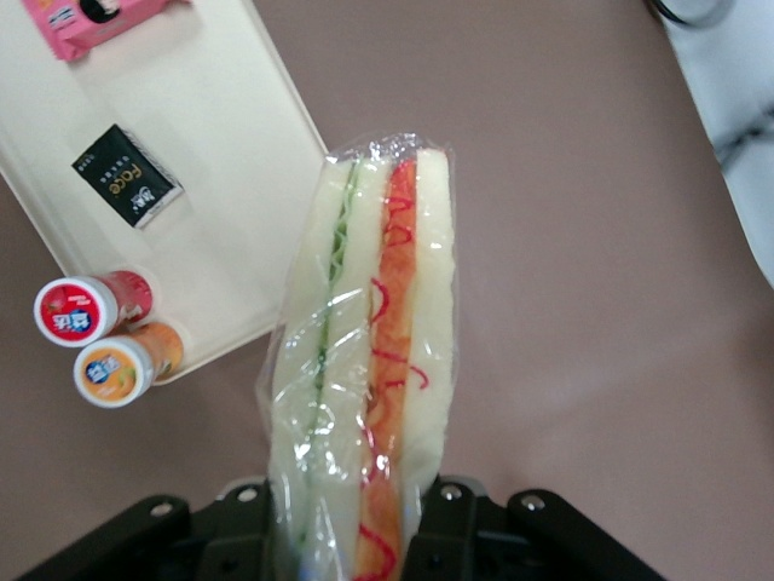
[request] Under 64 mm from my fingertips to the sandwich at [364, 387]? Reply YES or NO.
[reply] YES
